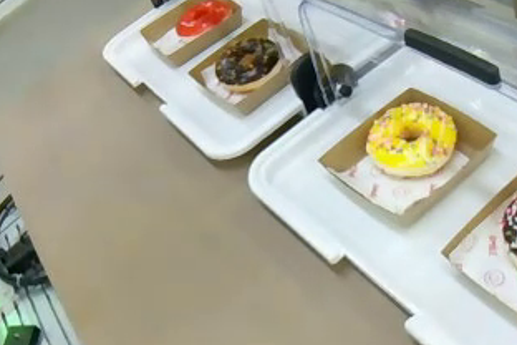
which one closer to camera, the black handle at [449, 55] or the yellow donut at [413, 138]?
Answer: It looks like the black handle is nearer.
